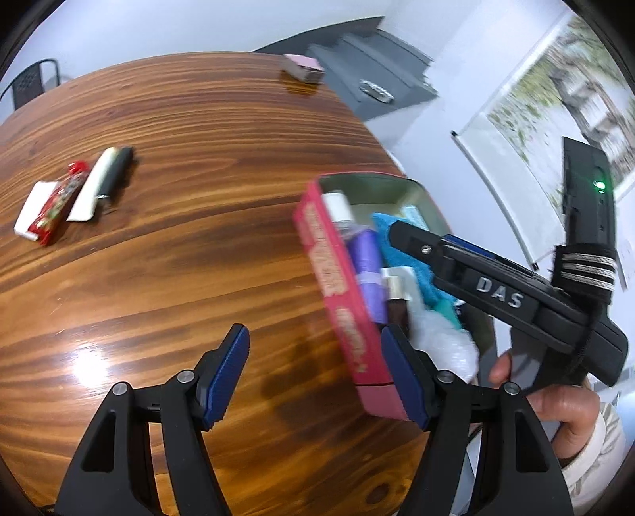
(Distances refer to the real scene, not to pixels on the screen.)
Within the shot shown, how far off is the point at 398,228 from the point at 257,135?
0.268 m

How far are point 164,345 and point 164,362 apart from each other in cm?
1.4

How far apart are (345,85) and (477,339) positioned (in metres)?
1.399

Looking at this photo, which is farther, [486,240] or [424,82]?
[424,82]

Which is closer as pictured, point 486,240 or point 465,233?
point 486,240

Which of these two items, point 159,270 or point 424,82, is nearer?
point 159,270

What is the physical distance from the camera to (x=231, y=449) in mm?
148

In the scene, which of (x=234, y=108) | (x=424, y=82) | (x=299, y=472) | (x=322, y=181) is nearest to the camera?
(x=299, y=472)

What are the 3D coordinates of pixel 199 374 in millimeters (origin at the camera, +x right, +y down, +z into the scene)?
(-42, 40, 75)

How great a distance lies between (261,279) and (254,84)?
1.387 ft

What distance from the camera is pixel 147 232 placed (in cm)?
20.0

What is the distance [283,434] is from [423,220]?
1.012ft

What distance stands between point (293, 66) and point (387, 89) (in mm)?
962

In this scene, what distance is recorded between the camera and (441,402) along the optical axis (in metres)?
0.064

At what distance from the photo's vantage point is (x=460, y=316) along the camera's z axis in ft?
0.889

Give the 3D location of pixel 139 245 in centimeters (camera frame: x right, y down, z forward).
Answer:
(-16.8, -1.8, 19.2)

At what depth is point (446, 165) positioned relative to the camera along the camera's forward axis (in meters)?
1.101

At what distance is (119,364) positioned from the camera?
143 mm

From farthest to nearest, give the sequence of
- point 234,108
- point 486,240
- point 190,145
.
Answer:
point 486,240 → point 234,108 → point 190,145

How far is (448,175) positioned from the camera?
1.103 metres

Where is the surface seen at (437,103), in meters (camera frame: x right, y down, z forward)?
(0.707, -0.912, 1.025)

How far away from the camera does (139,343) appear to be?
159 millimetres

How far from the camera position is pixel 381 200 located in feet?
1.074
